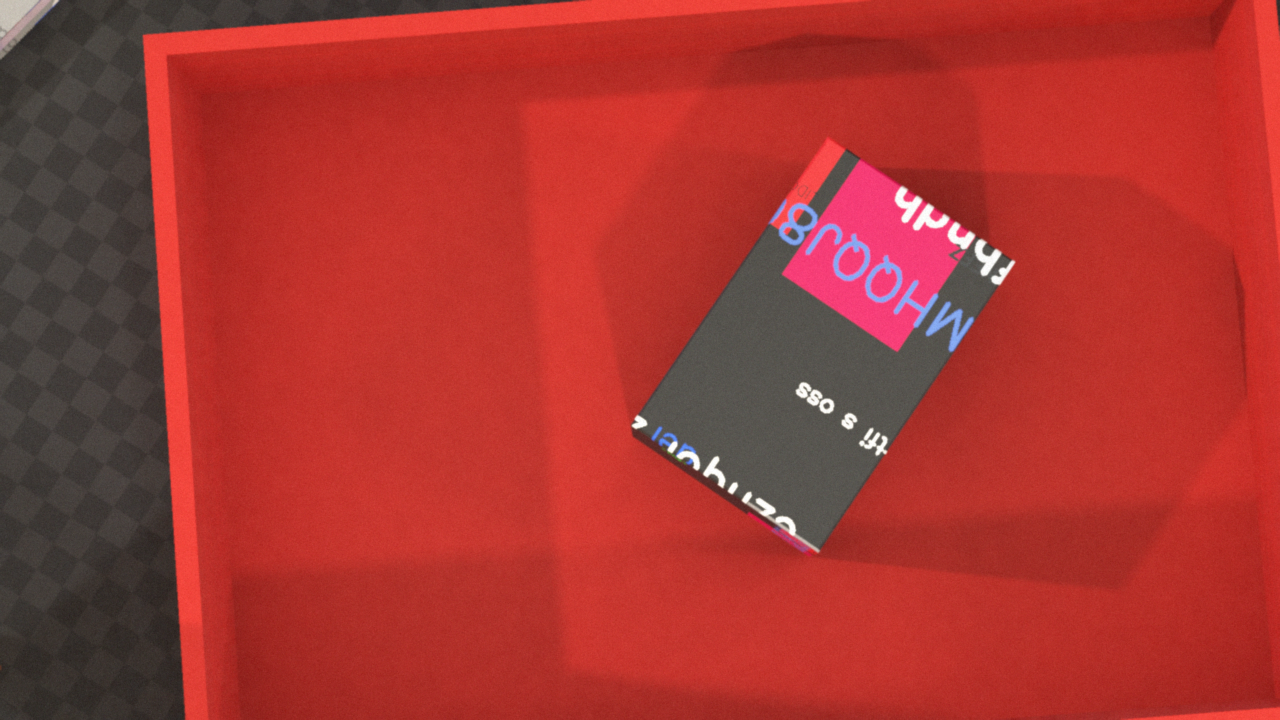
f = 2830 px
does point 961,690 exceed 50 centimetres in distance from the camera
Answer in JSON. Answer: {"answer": true}
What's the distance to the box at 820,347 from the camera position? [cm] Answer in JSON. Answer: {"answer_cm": 94.8}
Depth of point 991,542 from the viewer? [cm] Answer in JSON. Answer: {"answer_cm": 100.4}
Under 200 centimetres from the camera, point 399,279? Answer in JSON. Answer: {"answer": true}
